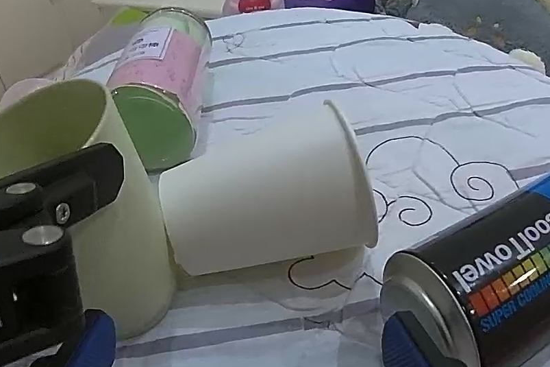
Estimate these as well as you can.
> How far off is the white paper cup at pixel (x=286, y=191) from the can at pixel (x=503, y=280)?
0.092 m or so.
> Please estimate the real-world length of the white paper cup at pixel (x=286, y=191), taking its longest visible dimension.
It's 0.087 m long.
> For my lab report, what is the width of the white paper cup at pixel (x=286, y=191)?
Best guess: 0.058 m.
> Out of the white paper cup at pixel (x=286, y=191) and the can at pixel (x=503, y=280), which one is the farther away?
The white paper cup is further away.
